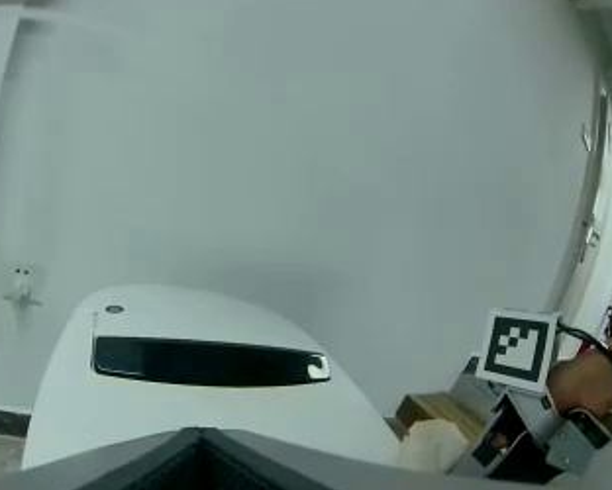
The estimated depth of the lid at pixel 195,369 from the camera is 25.8 centimetres.
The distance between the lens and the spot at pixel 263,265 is 61.6 centimetres.
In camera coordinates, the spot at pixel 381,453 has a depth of 28.7 centimetres.
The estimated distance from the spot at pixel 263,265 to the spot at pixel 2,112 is 57.0 centimetres.
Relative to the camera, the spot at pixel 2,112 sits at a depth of 30.2 centimetres.
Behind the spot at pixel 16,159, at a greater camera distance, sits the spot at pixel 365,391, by 60.7 centimetres.
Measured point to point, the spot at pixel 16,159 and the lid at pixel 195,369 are 46.0 centimetres apart.
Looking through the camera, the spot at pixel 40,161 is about 35.3 centimetres away.
